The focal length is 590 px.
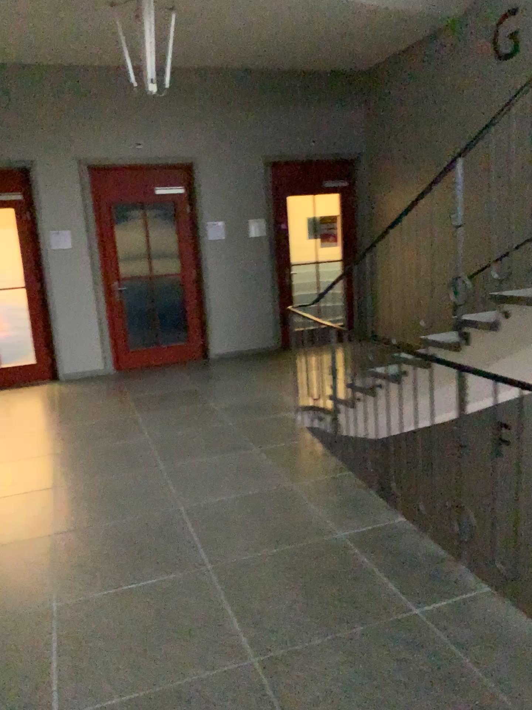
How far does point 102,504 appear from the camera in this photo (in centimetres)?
348

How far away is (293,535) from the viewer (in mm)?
2994

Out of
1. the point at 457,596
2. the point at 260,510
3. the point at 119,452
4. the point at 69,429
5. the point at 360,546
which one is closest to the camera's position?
the point at 457,596

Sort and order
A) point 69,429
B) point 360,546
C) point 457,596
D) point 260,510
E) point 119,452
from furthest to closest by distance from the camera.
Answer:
point 69,429, point 119,452, point 260,510, point 360,546, point 457,596

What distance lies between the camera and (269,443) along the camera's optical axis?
433cm

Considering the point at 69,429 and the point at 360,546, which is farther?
the point at 69,429

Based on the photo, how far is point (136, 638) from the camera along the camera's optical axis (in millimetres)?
2281

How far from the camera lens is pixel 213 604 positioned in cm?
246

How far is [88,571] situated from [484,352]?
94.4 inches

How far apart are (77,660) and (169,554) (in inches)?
29.1

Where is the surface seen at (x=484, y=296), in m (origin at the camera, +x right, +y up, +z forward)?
(1.23, 0.28, 3.31)

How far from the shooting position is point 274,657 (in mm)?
2135

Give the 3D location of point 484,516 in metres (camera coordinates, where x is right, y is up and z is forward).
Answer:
(0.93, -0.71, 2.49)

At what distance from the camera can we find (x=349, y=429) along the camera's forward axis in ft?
14.1

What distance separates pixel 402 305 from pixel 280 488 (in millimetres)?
1456

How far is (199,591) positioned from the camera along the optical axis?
257cm

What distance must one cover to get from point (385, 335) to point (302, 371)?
2.35 feet

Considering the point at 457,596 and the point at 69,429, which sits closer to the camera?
the point at 457,596

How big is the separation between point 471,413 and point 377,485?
3.69ft

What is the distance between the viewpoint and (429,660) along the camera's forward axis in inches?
81.8

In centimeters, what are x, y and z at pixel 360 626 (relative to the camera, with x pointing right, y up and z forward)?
(37, -107, 227)

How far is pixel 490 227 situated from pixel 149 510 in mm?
2456

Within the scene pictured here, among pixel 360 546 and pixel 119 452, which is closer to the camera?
pixel 360 546
